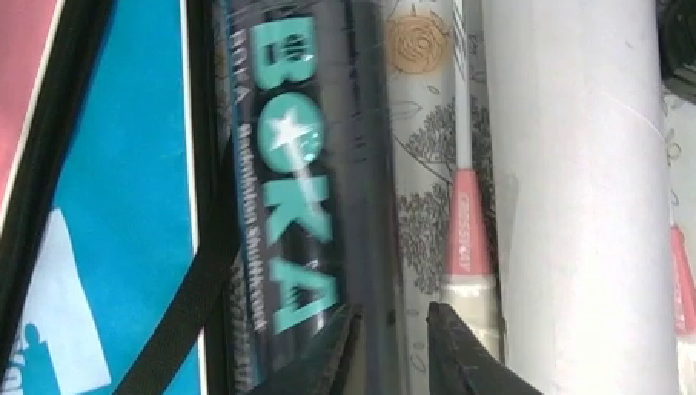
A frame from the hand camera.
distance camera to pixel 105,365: 302 millimetres
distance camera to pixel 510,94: 244 millimetres
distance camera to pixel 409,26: 305 millimetres
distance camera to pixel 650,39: 232 millimetres
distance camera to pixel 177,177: 301 millimetres
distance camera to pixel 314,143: 246 millimetres
